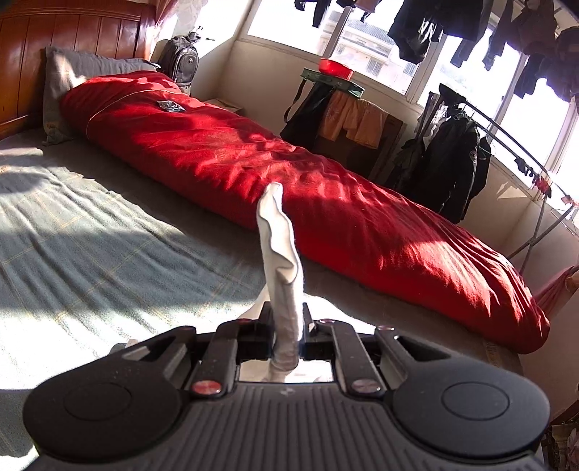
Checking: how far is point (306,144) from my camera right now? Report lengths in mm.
It's 1585 millimeters away.

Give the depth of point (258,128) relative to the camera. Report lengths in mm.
919 millimeters from the camera.

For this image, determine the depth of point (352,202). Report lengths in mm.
Somewhere near 680 millimeters.

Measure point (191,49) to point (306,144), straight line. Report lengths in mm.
About 978 millimeters, straight-line.

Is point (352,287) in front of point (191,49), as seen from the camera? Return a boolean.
true

